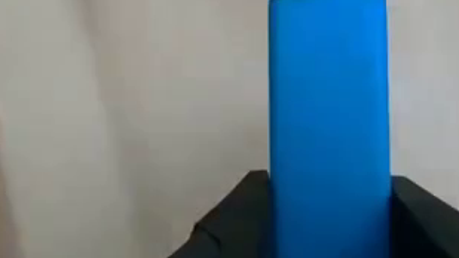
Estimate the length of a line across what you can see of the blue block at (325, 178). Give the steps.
Actual span: about 2.3 cm
Edges: (272, 179), (389, 177)
Apparent span = sqrt((389 - 272)^2 + (179 - 177)^2) = 117 px
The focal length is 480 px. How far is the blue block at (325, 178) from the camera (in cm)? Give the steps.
Distance from the camera = focal length * actual span / apparent span = 480 * 2.3 / 117 = 9.4 cm
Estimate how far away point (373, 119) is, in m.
0.09
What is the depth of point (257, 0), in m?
0.19
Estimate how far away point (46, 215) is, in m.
0.17
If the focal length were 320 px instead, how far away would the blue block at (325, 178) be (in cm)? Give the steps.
Distance from the camera = focal length * actual span / apparent span = 320 * 2.3 / 117 = 6.3 cm
